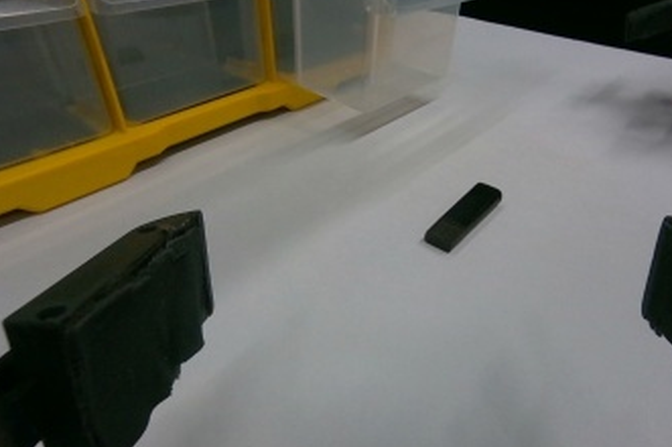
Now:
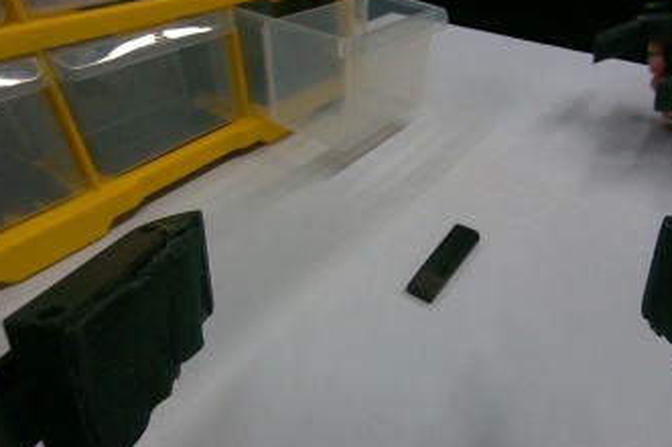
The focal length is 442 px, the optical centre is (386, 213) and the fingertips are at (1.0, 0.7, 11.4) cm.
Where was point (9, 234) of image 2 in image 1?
[35, 164]
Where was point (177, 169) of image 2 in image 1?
[202, 123]
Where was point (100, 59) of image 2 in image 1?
out of view
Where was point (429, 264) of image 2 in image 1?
[449, 215]
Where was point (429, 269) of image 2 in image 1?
[448, 220]
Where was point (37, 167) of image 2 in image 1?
[69, 112]
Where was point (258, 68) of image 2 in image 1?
[288, 34]
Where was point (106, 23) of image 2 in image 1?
out of view
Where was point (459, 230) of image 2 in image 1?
[481, 189]
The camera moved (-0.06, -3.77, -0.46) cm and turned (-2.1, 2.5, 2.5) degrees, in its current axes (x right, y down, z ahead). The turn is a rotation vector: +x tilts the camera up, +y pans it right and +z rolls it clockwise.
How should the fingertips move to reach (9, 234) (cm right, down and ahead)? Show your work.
In image 1: (35, 164)
Lens distortion: small
With the camera's turn undone = (35, 164) rotated by (2.1, -2.5, -2.5) degrees = (-1, 162)
Disparity in y = 162 - 234 = -72 px
Pixels from centre = 162 - 213 = -51 px
Depth = (focal length × move down - pixels from centre × move ahead) / disparity = (442 × (-3.77) - (-51) × (-0.46)) / (-72) = (-1666.34 - 23.46) / (-72) = -1689.8 / (-72) = 23.5 cm
Right of the camera ≈ -20.3 cm
Down from the camera ≈ 1.1 cm
From the fingertips = (right, down, depth) - fingertips = (-20.3, 1.1, 23.5) - (1.0, 0.7, 11.4) = (-21.3, 0.4, 12.1) cm
Is that point where the fingertips would close? no
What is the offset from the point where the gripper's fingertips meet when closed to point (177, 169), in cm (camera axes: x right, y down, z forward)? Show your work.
In image 1: (202, 123)
Lens distortion: small
With the camera's turn undone = (202, 123) rotated by (2.1, -2.5, -2.5) degrees = (173, 113)
Disparity in y = 113 - 169 = -56 px
Pixels from centre = 113 - 213 = -100 px
Depth = (focal length × move down - pixels from centre × move ahead) / disparity = (442 × (-3.77) - (-100) × (-0.46)) / (-56) = (-1666.34 - 46) / (-56) = -1712.34 / (-56) = 30.6 cm
Right of the camera = (x - centre x) × depth / focal length = (177 - 386) × 30.6 / 442 = -14.5 cm
Down from the camera = (y - centre y) × depth / focal length = (169 - 213) × 30.6 / 442 = -3.0 cm
From the fingertips = (right, down, depth) - fingertips = (-14.5, -3.0, 30.6) - (1.0, 0.7, 11.4) = (-15.5, -3.7, 19.2) cm
Is that point where the fingertips would close? no
